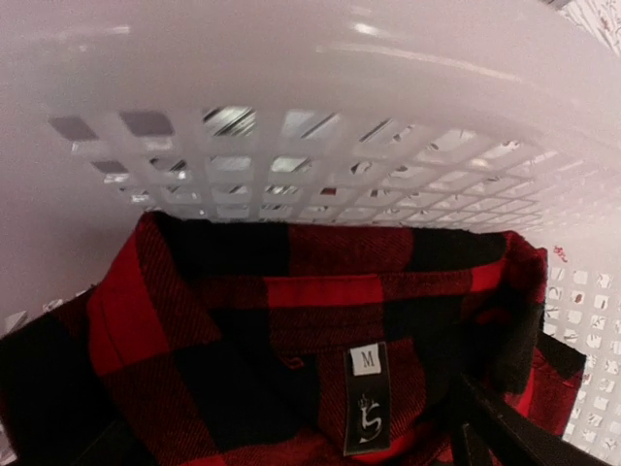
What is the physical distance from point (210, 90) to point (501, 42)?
0.130 feet

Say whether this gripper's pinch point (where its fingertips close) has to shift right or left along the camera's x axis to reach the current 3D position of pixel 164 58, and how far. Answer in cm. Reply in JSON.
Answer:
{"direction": "left", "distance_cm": 1.8}

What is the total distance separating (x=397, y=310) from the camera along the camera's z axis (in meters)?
0.10

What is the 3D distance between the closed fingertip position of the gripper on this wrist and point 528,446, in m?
0.07

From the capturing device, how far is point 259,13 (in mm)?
30

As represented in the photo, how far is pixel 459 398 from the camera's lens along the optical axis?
0.256 ft

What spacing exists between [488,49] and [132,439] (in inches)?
4.10

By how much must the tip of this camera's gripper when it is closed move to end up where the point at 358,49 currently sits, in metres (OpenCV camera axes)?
(0.006, -0.073, -0.058)

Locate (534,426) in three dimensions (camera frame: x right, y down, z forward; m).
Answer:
(0.054, 0.047, 0.056)

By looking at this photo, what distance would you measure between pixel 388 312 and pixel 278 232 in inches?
1.63

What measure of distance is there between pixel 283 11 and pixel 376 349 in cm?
9.1

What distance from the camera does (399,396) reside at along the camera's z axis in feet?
0.30

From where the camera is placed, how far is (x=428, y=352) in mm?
98

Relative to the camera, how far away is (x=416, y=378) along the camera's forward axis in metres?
0.09

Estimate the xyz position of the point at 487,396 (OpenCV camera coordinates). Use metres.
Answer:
(0.049, 0.045, 0.072)

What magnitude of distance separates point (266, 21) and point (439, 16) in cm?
2.0

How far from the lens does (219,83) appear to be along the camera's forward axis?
0.130 ft

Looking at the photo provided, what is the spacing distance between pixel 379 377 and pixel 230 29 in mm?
95

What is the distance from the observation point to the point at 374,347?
0.09 metres

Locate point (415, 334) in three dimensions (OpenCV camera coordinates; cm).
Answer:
(3.5, 3.4, 9.8)

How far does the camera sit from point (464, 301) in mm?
106
